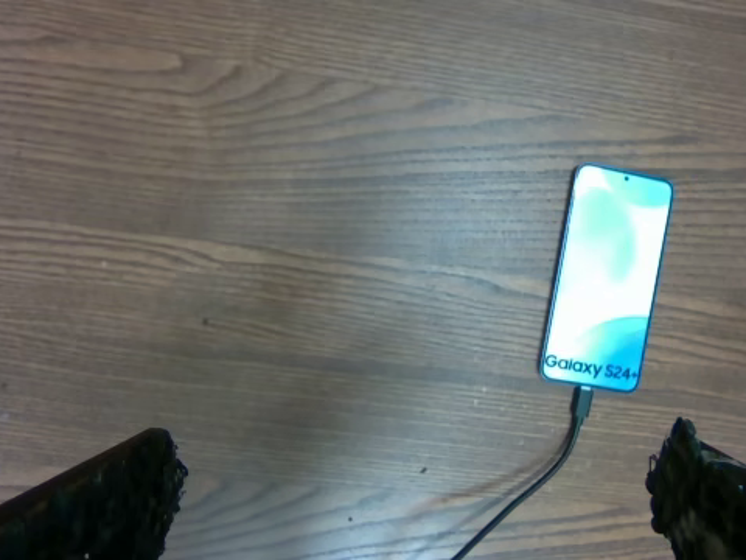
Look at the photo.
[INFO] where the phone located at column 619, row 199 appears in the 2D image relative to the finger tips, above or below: above
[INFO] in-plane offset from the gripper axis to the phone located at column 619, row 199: 5.5 inches right; 1.4 inches down
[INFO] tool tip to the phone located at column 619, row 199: 12.5 inches
